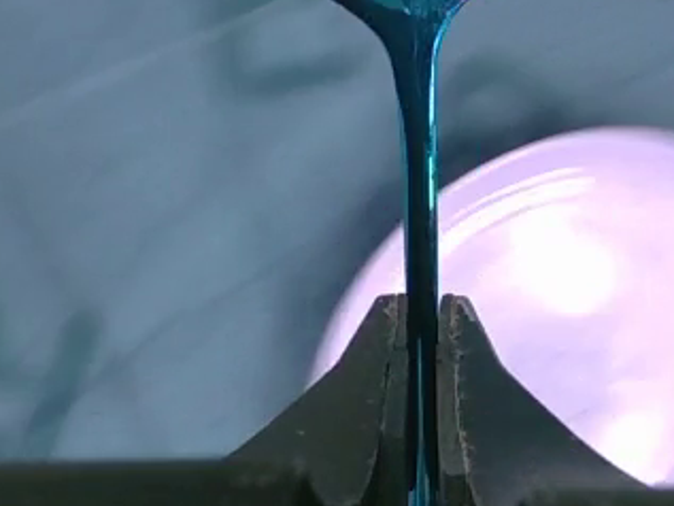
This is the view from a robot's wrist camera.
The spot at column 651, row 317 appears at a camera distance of 31.0 cm.
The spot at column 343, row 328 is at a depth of 26.4 cm.
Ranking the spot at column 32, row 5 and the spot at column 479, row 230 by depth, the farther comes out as the spot at column 479, row 230.
